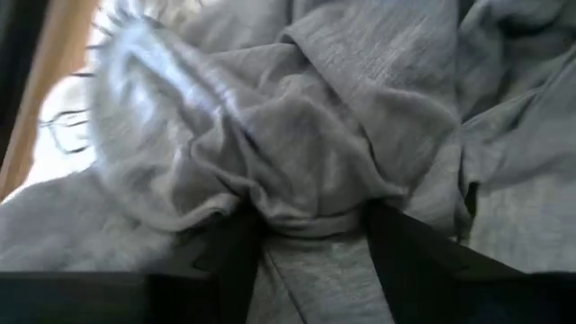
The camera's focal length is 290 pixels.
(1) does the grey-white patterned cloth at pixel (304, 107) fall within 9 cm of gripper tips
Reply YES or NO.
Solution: YES.
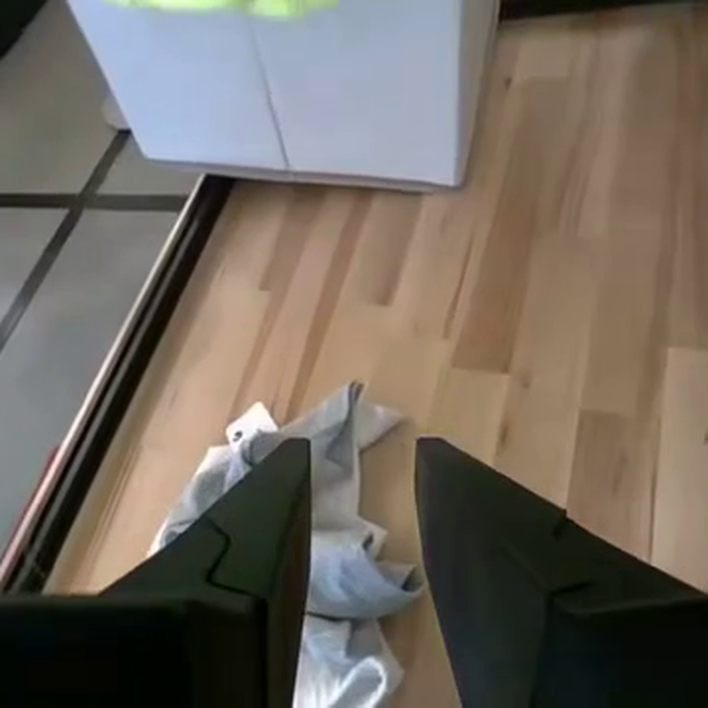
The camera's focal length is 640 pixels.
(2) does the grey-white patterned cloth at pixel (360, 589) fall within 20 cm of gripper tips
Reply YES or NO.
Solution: NO.
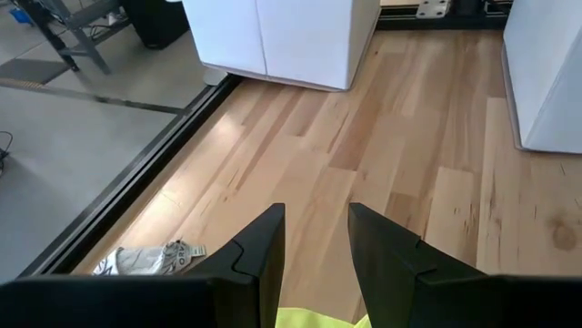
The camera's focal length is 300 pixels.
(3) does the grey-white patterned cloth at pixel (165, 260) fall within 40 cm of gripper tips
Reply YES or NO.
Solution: YES.
